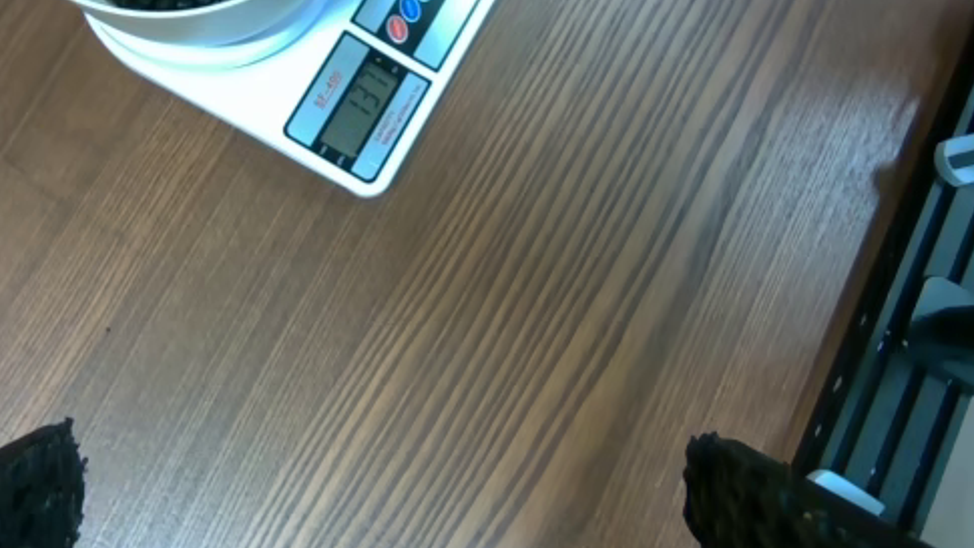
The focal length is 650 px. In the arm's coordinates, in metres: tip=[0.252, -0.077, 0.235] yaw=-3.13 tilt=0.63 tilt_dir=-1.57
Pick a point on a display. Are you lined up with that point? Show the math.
Display: at (364, 103)
Going straight down, the gripper lands at: (394, 381)
Offset right in the picture ≈ -0.017 m
Offset up in the picture ≈ 0.144 m
Picture right, in the arm's axes = (cos(yaw), sin(yaw)) = (cos(-3.13), sin(-3.13)) = (-1.000, -0.012)
Picture up, in the arm's axes = (-sin(yaw), cos(yaw)) = (0.012, -1.000)
Move = offset right × picture right + offset up × picture up = -0.017 × (-1.000, -0.012) + 0.144 × (0.012, -1.000) = (0.019, -0.144) m
New position = tip + move = (0.252, -0.077) + (0.019, -0.144) = (0.271, -0.221) m
Length of the move = √(0.019² + (-0.144)²) = 0.145 m
Lined up (within 0.02 m)? 0.145 ≥ 0.02, so no
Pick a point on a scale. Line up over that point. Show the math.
Scale: at (328, 85)
Going straight down, the gripper lands at: (394, 381)
Offset right in the picture ≈ -0.036 m
Offset up in the picture ≈ 0.153 m
Picture right, in the arm's axes = (cos(yaw), sin(yaw)) = (cos(-3.13), sin(-3.13)) = (-1.000, -0.012)
Picture up, in the arm's axes = (-sin(yaw), cos(yaw)) = (0.012, -1.000)
Move = offset right × picture right + offset up × picture up = -0.036 × (-1.000, -0.012) + 0.153 × (0.012, -1.000) = (0.038, -0.153) m
New position = tip + move = (0.252, -0.077) + (0.038, -0.153) = (0.290, -0.230) m
Length of the move = √(0.038² + (-0.153)²) = 0.158 m
Lined up already (within 0.02 m)? 0.158 ≥ 0.02, so no
